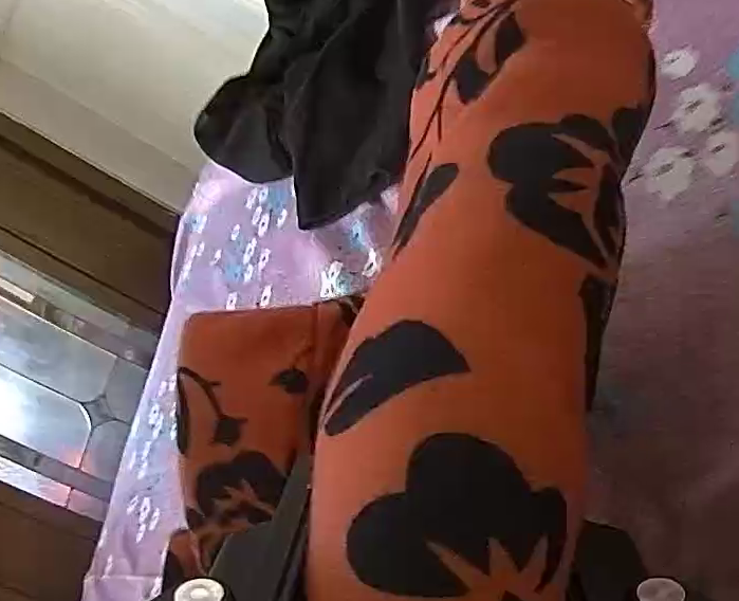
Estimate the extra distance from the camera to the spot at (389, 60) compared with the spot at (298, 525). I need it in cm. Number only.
38
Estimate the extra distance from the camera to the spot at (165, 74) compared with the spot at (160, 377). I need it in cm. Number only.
34
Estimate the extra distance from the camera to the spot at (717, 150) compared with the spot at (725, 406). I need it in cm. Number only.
5
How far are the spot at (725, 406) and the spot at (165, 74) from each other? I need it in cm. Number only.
107
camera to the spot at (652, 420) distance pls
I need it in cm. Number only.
19
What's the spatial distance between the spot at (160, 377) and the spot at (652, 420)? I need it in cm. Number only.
60
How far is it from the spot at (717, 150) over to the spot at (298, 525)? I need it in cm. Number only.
22
